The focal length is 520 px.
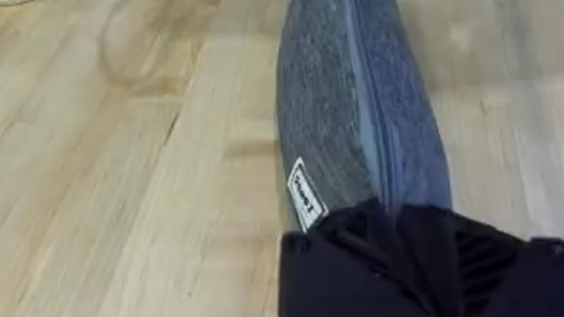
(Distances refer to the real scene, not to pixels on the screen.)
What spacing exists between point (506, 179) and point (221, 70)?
8.67 inches

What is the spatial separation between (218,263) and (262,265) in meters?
0.03

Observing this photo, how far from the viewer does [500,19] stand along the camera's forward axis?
396mm

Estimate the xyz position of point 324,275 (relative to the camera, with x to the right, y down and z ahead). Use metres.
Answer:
(0.012, 0.033, 0.146)

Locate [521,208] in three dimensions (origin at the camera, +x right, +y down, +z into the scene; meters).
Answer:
(0.131, 0.027, 0.286)

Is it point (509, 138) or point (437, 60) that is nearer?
point (509, 138)

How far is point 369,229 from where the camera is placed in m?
0.17

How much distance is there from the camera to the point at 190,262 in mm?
293

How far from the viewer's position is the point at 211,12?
46.3cm

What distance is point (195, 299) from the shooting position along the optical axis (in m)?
0.28

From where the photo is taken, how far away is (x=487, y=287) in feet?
0.46

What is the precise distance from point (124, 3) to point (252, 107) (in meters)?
0.21

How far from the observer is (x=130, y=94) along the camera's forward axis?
1.317 ft

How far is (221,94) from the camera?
38.6 centimetres

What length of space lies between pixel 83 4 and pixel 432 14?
1.072 feet

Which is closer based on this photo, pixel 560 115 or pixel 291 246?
pixel 291 246

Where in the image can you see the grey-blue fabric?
(366, 97)

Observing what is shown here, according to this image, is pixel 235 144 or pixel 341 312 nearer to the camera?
pixel 341 312
